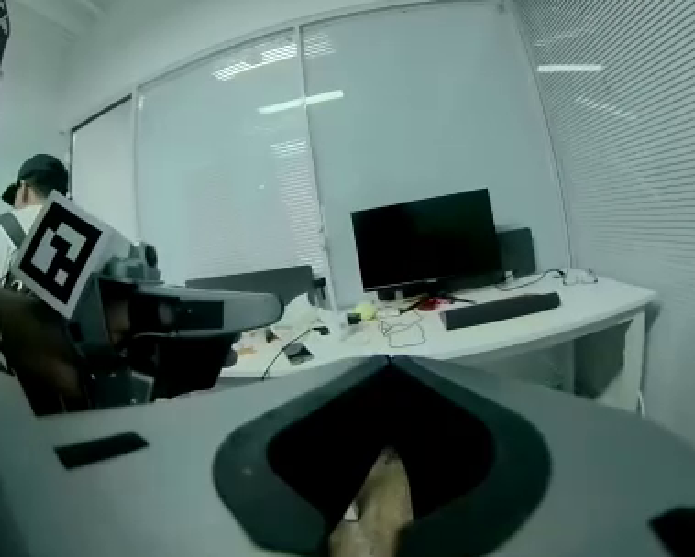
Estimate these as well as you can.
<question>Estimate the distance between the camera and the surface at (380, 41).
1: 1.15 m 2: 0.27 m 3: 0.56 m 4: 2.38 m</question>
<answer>1</answer>
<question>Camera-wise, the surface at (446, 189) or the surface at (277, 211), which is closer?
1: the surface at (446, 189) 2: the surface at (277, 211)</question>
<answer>1</answer>
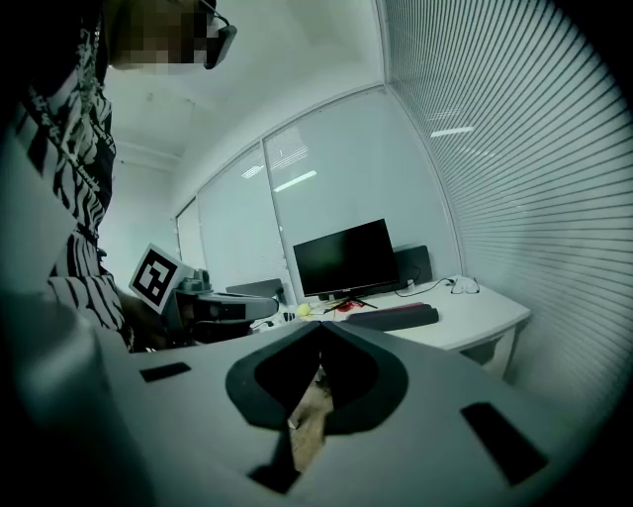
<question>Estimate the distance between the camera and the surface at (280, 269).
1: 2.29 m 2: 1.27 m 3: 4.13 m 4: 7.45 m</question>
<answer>2</answer>
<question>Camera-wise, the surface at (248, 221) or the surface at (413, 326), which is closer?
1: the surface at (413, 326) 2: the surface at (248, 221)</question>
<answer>1</answer>
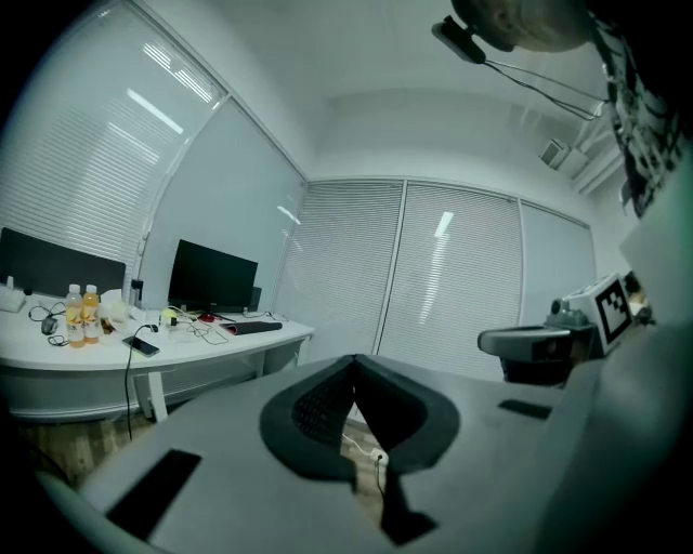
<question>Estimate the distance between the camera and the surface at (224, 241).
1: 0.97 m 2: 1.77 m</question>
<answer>1</answer>
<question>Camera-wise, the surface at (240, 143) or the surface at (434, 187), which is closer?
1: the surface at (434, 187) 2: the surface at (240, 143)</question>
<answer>2</answer>
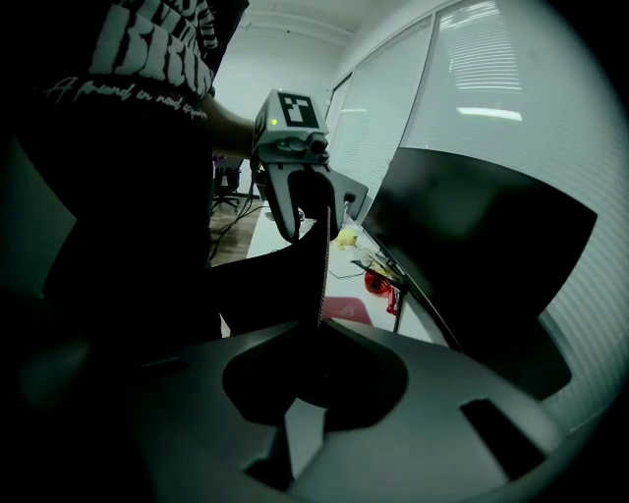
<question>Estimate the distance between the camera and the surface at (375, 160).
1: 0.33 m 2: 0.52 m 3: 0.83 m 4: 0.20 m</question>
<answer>3</answer>
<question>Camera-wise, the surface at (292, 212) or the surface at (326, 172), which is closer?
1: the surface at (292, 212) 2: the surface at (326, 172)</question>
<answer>1</answer>
